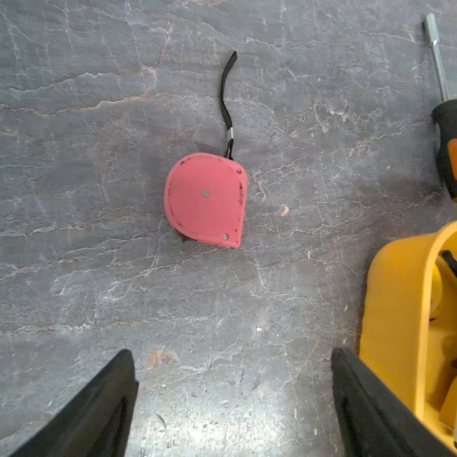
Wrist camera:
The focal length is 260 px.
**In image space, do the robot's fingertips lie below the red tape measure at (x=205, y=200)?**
Yes.

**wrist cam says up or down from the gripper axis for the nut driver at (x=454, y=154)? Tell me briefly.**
Up, toward the nut driver at (x=454, y=154).

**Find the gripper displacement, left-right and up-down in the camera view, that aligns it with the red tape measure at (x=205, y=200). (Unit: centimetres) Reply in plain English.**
Needs 1.7 centimeters left and 2.1 centimeters up to point at the red tape measure at (x=205, y=200).

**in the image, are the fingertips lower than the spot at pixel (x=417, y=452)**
No.

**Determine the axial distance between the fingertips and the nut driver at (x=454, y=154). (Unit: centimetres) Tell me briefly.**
Approximately 18.1 centimeters.

